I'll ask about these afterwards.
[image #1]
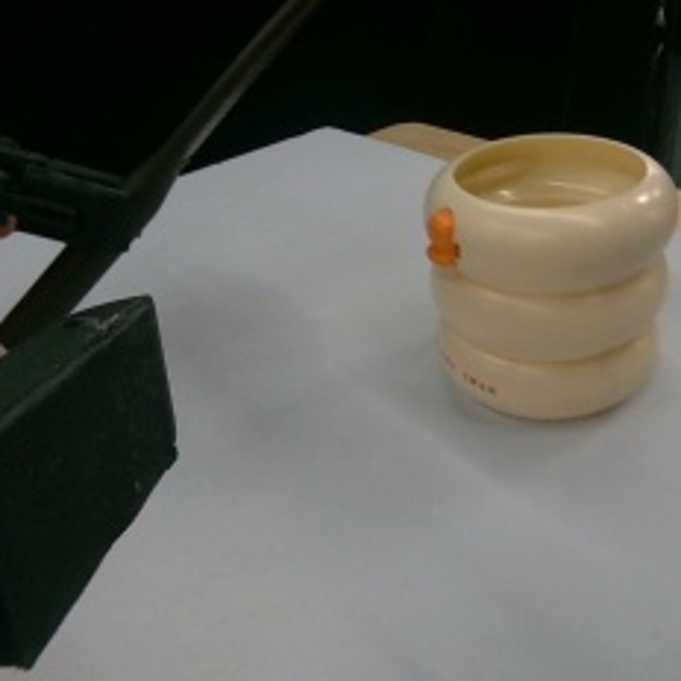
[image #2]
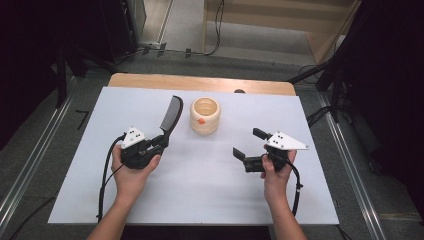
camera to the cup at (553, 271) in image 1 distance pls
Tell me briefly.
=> Looks like 0.23 m.
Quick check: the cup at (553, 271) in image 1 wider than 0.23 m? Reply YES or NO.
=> NO
